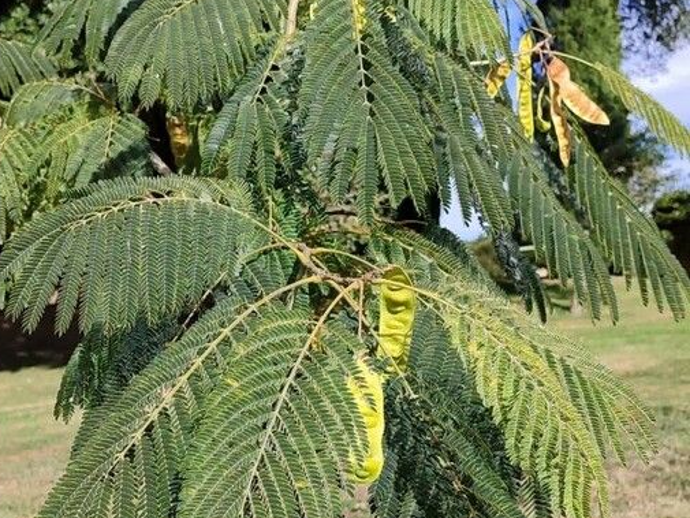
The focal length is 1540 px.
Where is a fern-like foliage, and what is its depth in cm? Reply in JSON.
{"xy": [537, 391], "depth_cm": 144.0}
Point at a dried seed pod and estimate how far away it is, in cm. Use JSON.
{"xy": [560, 125], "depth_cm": 192.7}
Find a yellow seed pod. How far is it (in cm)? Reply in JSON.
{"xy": [370, 420], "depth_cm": 144.6}
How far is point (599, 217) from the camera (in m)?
1.90
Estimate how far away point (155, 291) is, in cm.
160.1
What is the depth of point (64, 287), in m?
1.61
